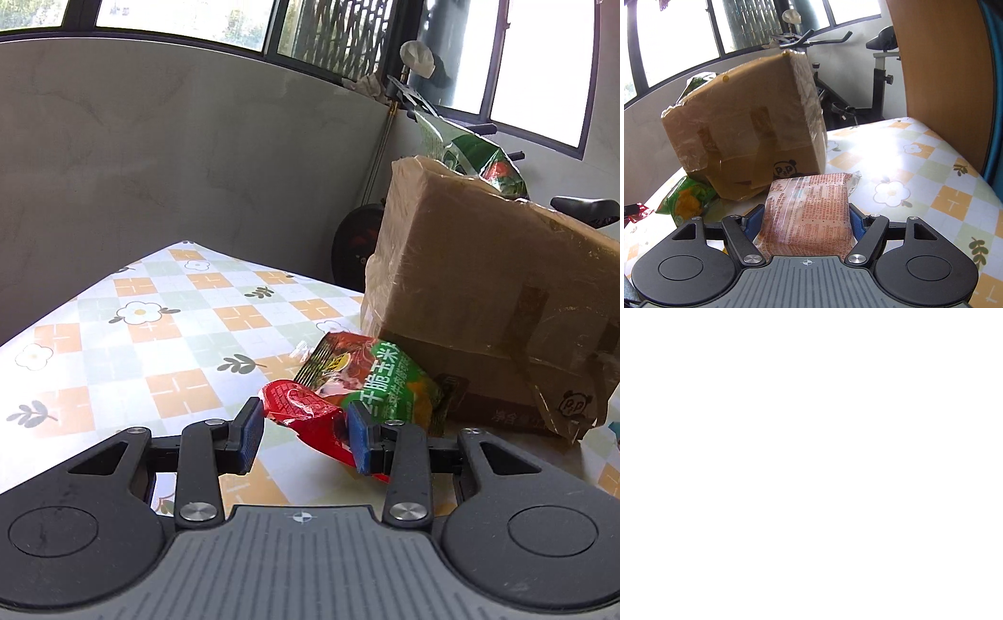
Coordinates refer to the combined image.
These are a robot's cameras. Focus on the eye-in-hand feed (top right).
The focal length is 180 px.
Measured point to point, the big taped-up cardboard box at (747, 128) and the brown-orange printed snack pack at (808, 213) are 17.2 centimetres apart.
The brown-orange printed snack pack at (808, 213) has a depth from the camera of 11.5 centimetres.
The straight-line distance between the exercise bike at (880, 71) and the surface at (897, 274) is 93.7 centimetres.
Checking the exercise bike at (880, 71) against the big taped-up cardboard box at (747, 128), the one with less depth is the big taped-up cardboard box.
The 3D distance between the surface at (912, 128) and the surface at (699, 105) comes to 47.0 centimetres.
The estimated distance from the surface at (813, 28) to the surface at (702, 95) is 158.6 centimetres.
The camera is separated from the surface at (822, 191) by 12.8 centimetres.
